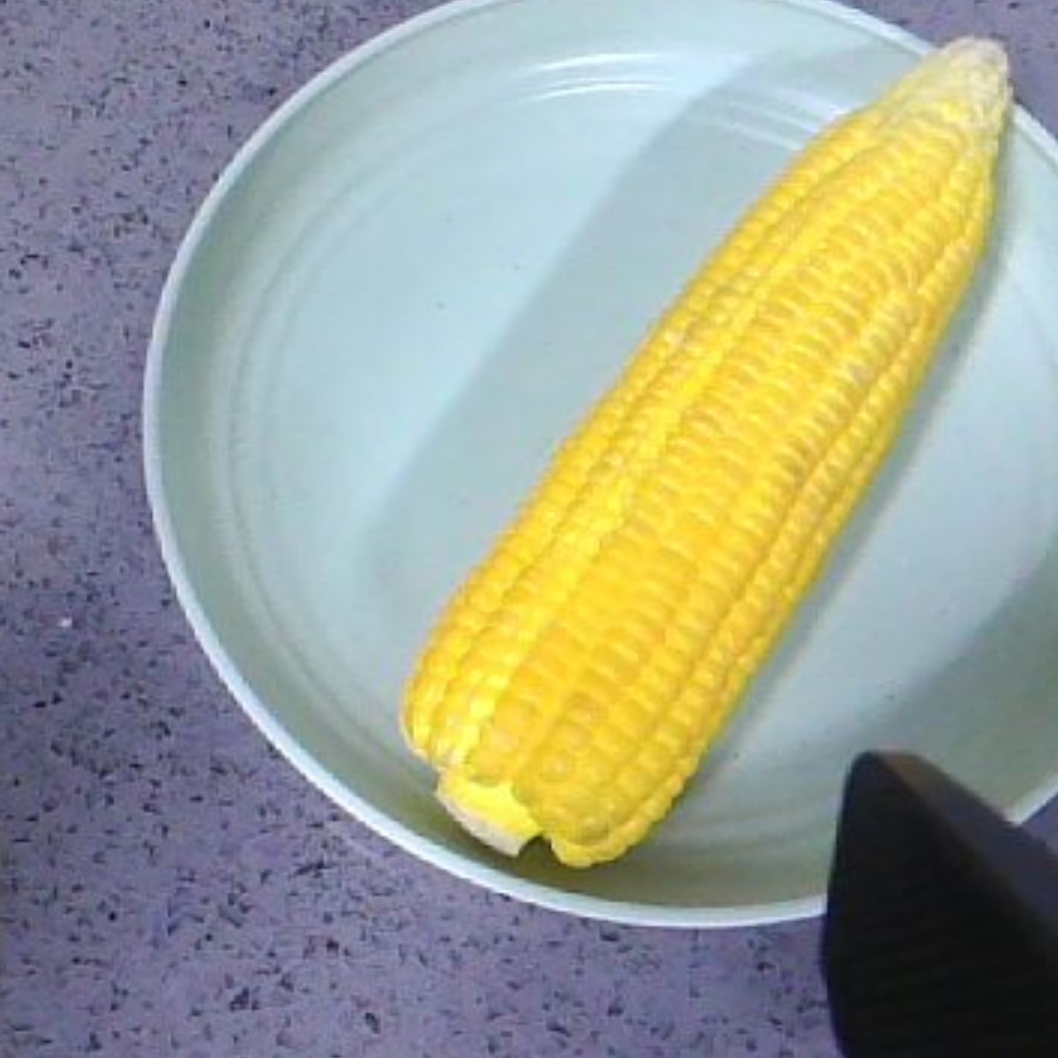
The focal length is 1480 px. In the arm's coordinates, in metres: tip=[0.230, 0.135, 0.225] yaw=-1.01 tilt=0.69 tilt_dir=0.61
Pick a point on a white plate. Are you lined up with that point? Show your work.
White plate: at (439, 250)
Where the gripper would land if it went straight down: (440, 913)
Gap right in the image ≈ -0.002 m
Gap up in the image ≈ 0.137 m
Image right, in the arm's axes = (cos(yaw), sin(yaw)) = (cos(-1.01), sin(-1.01)) = (0.532, -0.847)
Image up, in the arm's axes = (-sin(yaw), cos(yaw)) = (0.847, 0.532)
Move = gap right × image right + gap up × image up = -0.002 × (0.532, -0.847) + 0.137 × (0.847, 0.532) = (0.115, 0.075) m
Goal = tip + move = (0.230, 0.135) + (0.115, 0.075) = (0.345, 0.210) m
Length of the move = √(0.115² + 0.075²) = 0.137 m
Lined up (within 0.02 m)? 0.137 ≥ 0.02, so no
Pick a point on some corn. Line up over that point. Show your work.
Corn: at (579, 675)
Where the gripper would land if it went straight down: (440, 913)
Gap right in the image ≈ 0.023 m
Gap up in the image ≈ 0.036 m
Image right, in the arm's axes = (cos(yaw), sin(yaw)) = (cos(-1.01), sin(-1.01)) = (0.532, -0.847)
Image up, in the arm's axes = (-sin(yaw), cos(yaw)) = (0.847, 0.532)
Move = gap right × image right + gap up × image up = 0.023 × (0.532, -0.847) + 0.036 × (0.847, 0.532) = (0.043, 0.000) m
Goal = tip + move = (0.230, 0.135) + (0.043, 0.000) = (0.273, 0.135) m
Length of the move = √(0.043² + 0.000²) = 0.043 m
Lined up to begin with (within 0.02 m)? 0.043 ≥ 0.02, so no
